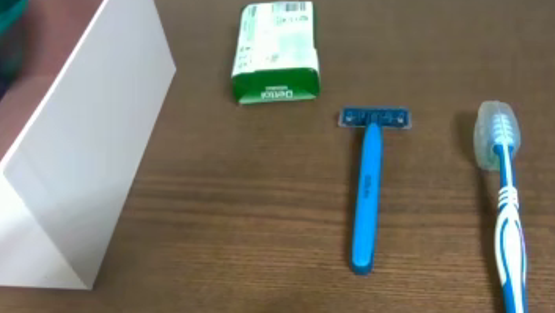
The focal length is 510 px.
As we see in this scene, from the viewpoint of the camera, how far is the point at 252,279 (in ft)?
0.831

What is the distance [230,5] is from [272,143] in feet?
0.600

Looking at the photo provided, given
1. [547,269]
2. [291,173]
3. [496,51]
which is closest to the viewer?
[547,269]

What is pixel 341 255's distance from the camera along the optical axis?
25.7 cm

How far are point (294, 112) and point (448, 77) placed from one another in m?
0.106

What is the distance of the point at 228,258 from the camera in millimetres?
264

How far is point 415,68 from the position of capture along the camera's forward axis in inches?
14.06

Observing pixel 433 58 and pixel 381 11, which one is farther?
pixel 381 11

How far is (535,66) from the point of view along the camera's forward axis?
1.125 feet

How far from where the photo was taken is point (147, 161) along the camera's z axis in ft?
1.062

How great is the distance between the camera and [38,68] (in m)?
0.395

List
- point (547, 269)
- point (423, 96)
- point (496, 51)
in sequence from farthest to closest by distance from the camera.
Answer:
point (496, 51) → point (423, 96) → point (547, 269)

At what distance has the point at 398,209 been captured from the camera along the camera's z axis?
27.3 cm

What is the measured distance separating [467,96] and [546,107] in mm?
46

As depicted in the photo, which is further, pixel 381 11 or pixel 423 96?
pixel 381 11

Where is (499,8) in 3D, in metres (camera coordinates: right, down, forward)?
(0.169, -0.112, 0.396)

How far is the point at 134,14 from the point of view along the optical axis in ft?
1.037

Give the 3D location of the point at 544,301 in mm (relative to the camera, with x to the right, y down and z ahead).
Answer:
(120, 65, 228)

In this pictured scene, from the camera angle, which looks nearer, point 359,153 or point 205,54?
point 359,153

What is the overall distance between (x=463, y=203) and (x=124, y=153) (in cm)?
19.3

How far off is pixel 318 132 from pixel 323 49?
0.091m

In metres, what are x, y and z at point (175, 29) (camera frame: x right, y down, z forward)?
(-0.086, -0.107, 0.433)
